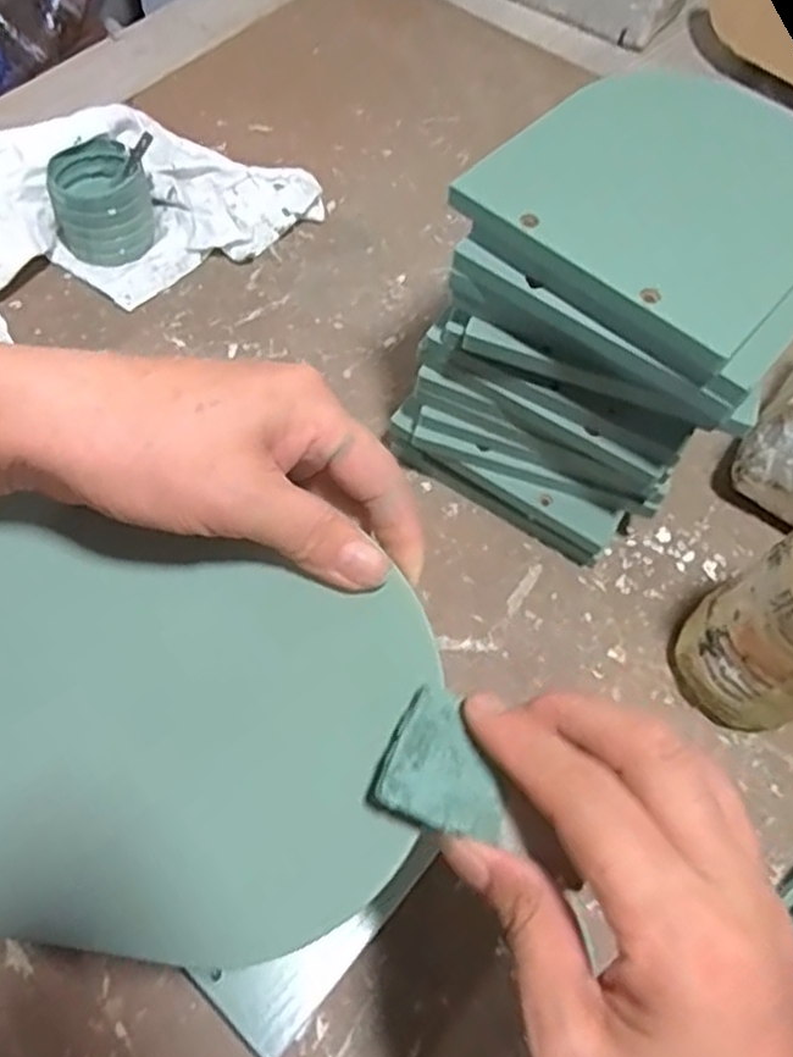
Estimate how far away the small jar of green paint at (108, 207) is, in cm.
58.2
